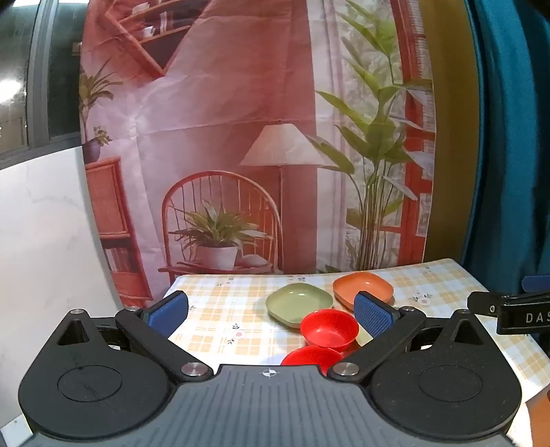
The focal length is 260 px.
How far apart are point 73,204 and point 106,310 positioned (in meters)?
0.529

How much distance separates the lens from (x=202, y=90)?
663 mm

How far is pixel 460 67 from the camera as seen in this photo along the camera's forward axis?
0.582 meters

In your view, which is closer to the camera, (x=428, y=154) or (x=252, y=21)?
(x=252, y=21)

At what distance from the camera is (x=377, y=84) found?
2.003 ft

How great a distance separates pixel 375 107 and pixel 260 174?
0.398 m

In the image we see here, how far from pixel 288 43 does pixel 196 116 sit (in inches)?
13.71

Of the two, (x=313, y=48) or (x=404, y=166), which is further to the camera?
(x=404, y=166)

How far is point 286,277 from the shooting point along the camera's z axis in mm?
757

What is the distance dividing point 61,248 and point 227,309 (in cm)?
79.5

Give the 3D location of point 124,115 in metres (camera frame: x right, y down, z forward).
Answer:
(-0.487, -0.390, 0.697)

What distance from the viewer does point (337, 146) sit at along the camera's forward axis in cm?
69.4

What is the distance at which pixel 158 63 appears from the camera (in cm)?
63.0

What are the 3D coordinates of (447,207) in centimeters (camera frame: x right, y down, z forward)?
(63.8, -9.0, 76.4)

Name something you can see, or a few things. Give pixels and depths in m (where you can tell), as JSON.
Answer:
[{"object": "red bowls", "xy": [329, 327], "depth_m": 0.513}, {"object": "orange plate", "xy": [361, 287]}]

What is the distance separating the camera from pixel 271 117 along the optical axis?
67.9cm

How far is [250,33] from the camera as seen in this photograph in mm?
585

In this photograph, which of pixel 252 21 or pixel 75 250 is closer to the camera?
pixel 252 21
